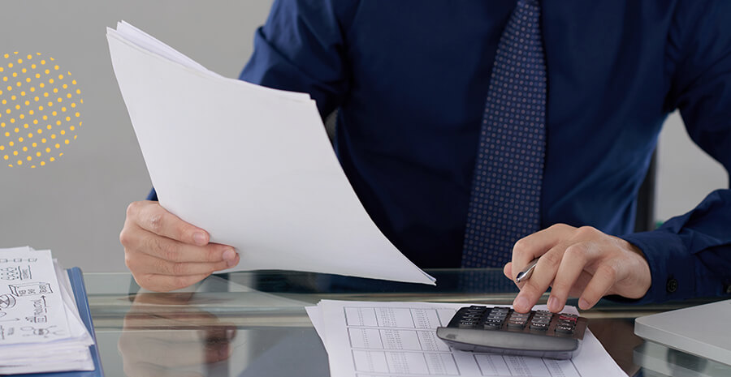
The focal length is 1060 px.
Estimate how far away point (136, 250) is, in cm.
115.1
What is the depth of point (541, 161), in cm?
137.6
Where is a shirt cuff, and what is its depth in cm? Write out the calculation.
Location: (665, 266)
Edges: (650, 231), (679, 299)
Apparent size = √((679 - 650)² + (299 - 231)²) = 74 px
True size ≈ 8.0 cm
Distance = focal length · true size / apparent size = 1060 · 8.0 / 74 = 114.6 cm
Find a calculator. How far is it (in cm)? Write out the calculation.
Location: (515, 332)
Edges: (437, 328), (583, 335)
Apparent size = √((583 - 437)² + (335 - 328)²) = 146 px
True size ≈ 13.1 cm
Distance = focal length · true size / apparent size = 1060 · 13.1 / 146 = 95.1 cm
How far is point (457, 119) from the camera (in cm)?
140.5
